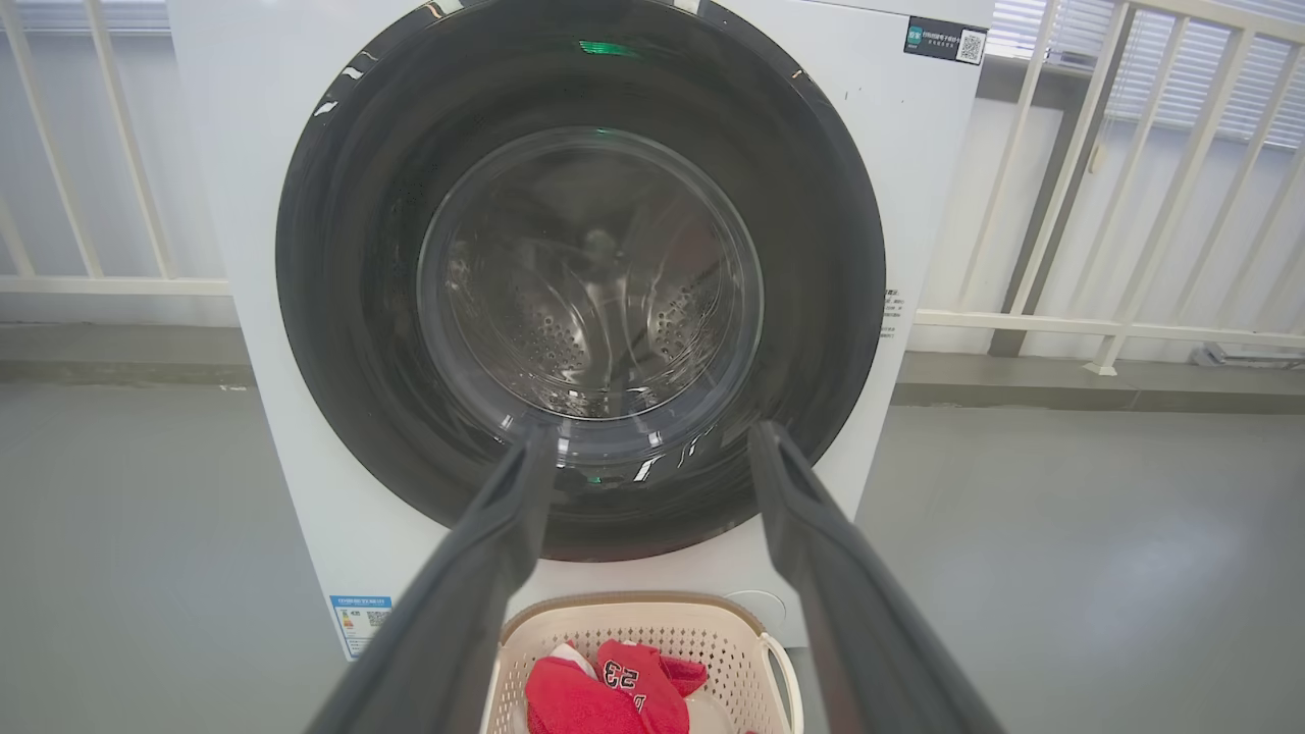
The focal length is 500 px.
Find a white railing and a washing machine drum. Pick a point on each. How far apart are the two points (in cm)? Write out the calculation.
White railing: at (1144, 329), depth ≈ 157.9 cm
Washing machine drum: at (582, 238), depth ≈ 45.0 cm
Gap in the image plane ≈ 168.4 cm
Depth gap = 157.9 - 45.0 = 112.9 cm
Distance = √(gap in the image plane² + depth gap²) = √(168.4² + 112.9²) = 202.7 cm
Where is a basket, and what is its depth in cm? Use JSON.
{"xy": [695, 625], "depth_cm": 58.9}
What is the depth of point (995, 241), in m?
1.521
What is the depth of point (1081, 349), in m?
1.685
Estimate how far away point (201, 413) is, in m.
1.139
